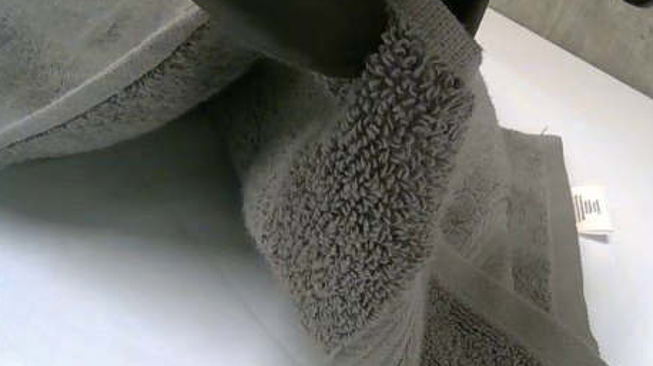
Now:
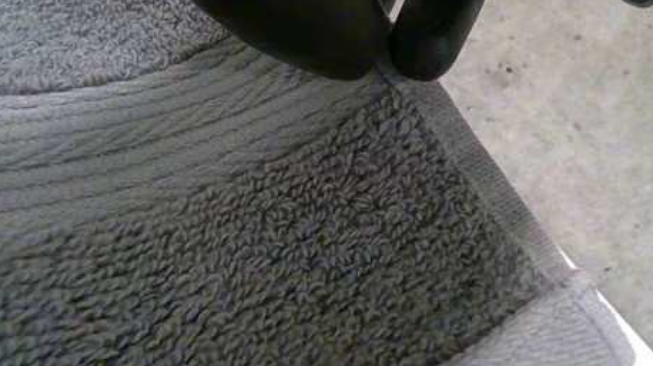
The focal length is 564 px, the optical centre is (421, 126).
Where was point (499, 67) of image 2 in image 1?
out of view
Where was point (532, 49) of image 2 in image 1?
out of view
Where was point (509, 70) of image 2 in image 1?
out of view
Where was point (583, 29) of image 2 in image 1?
out of view
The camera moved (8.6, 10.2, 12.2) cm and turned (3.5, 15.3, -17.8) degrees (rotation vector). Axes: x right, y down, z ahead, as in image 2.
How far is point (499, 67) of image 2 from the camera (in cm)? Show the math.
Match in image 1: out of view, so can't triangulate
Depth by eye ≈ 52.6 cm
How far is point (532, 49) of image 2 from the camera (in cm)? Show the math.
Match in image 1: out of view, so can't triangulate
Depth by eye ≈ 51.4 cm
